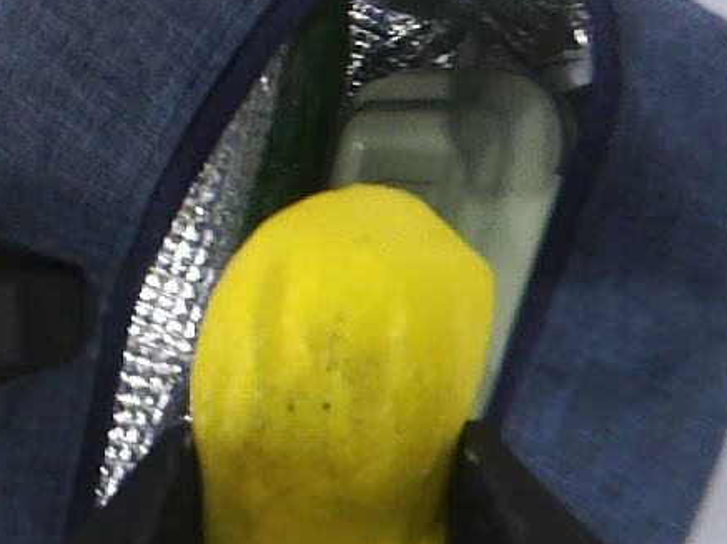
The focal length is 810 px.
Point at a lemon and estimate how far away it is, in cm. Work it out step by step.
Position in the image: (336, 401)
Endpoints: (189, 388), (457, 442)
Size in the image = √((457 − 189)² + (442 − 388)²) = 273 px
True size ≈ 3.7 cm
Distance from the camera = focal length × true size ÷ size in the image = 810 × 3.7 ÷ 273 = 11.0 cm
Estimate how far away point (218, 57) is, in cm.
15.6
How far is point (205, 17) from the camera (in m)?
0.157
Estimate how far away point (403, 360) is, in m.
0.102
